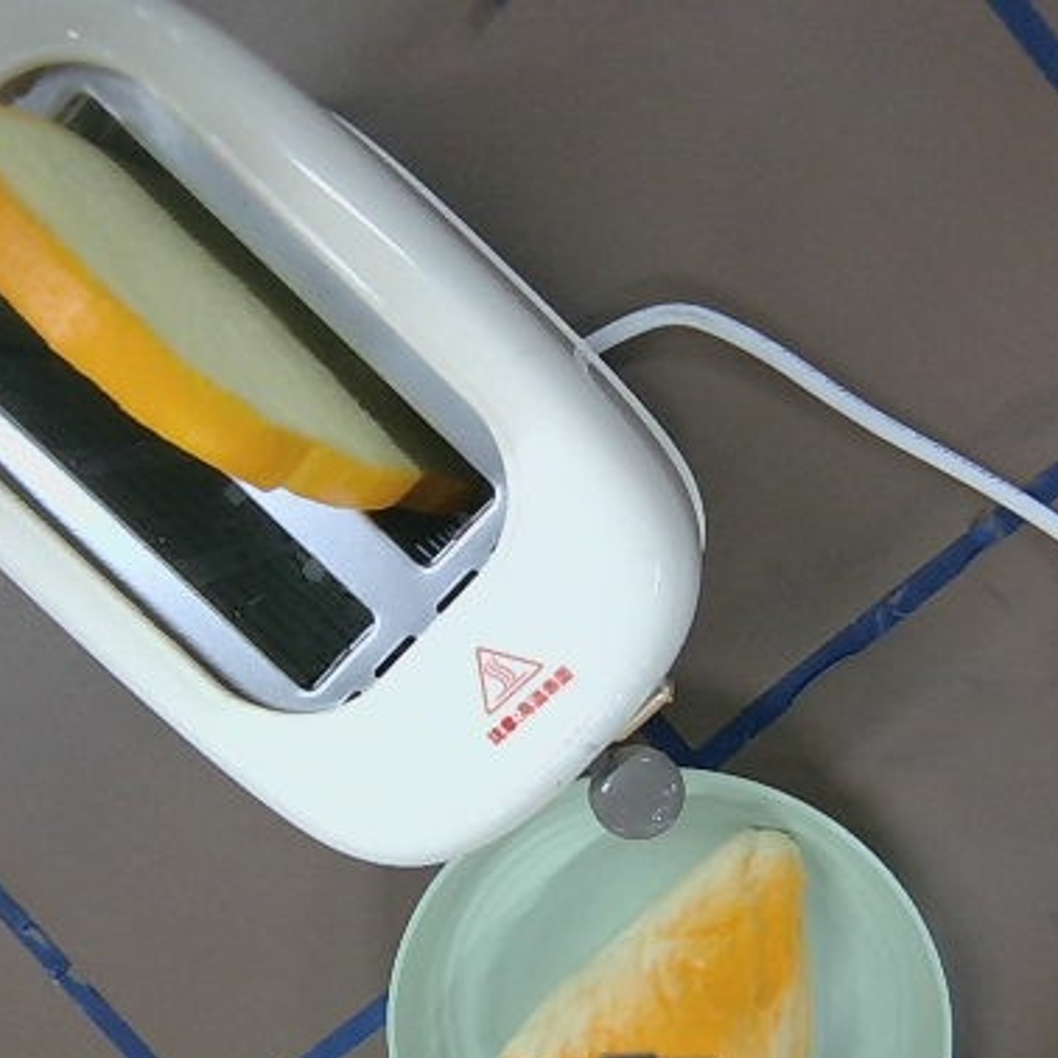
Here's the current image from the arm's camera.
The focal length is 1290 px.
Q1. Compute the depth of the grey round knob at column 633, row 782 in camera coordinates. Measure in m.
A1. The grey round knob at column 633, row 782 sits 0.327 m from the camera.

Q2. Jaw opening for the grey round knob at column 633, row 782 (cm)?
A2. The grey round knob at column 633, row 782 is approximately 2.4 cm in width.

